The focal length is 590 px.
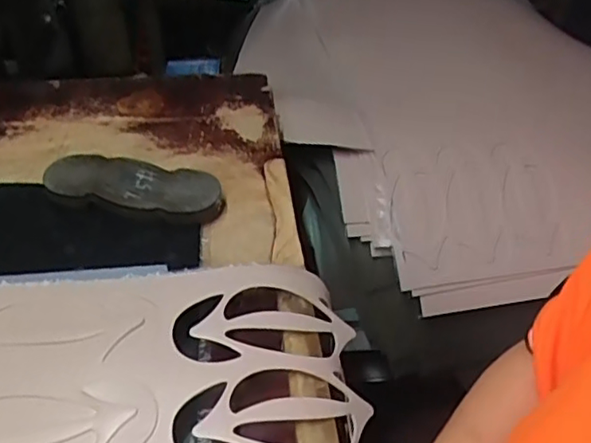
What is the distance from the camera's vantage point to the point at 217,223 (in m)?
0.68

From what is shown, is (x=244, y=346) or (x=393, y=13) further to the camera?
(x=393, y=13)

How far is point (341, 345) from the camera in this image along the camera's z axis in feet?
1.82

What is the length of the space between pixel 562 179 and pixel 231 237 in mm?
770

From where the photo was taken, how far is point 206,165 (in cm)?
73.1

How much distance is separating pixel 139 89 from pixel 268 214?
299 millimetres

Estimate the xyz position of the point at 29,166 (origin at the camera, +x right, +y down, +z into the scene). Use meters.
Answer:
(-0.324, -0.067, 0.714)

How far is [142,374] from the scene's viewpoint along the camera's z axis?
19.21 inches

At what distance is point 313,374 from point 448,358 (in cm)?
44.4

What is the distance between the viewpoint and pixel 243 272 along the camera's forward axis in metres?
0.56

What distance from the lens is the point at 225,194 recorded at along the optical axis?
2.284 feet

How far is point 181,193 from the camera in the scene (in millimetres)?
645

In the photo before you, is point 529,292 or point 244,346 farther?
point 529,292

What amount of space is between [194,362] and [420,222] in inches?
17.35

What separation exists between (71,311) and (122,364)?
7.5 centimetres

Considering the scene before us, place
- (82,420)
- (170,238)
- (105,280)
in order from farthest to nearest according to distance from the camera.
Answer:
1. (170,238)
2. (105,280)
3. (82,420)

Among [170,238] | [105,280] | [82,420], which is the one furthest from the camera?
[170,238]

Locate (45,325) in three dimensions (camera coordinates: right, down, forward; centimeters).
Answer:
(-22.0, 9.2, 51.7)

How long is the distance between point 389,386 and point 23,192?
681mm

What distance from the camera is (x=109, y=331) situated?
52.0cm

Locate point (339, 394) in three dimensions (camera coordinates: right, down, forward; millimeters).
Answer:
(38, 148, 499)

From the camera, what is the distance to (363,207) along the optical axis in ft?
2.58

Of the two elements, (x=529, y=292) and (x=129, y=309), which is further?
(x=529, y=292)
